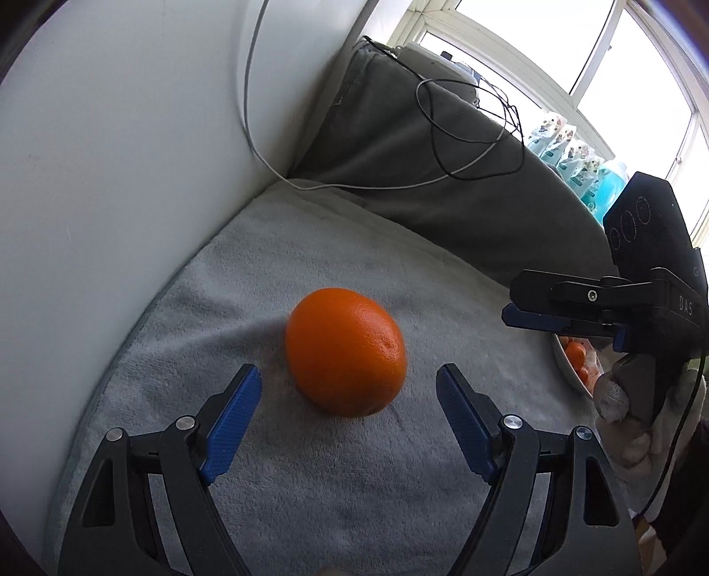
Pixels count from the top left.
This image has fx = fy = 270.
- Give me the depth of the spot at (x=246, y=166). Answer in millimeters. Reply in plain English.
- Measured from the camera, the spot at (x=246, y=166) is 230 millimeters away.
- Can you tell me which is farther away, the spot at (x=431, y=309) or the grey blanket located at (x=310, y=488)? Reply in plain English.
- Between the spot at (x=431, y=309) and the grey blanket located at (x=310, y=488), the object deeper in the scene is the spot at (x=431, y=309).
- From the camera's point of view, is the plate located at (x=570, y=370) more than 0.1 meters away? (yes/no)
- Yes.
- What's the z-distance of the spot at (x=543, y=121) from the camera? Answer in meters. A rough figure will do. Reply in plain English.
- Seen from the camera, the spot at (x=543, y=121) lies at a depth of 0.54 meters.
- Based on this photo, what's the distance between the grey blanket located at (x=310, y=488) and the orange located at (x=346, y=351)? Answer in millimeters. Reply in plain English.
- The distance from the grey blanket located at (x=310, y=488) to the orange located at (x=346, y=351) is 77 millimeters.
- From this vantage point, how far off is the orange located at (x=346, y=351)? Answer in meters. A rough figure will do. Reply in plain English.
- In this image, the depth of the orange located at (x=346, y=351) is roughly 0.14 meters.
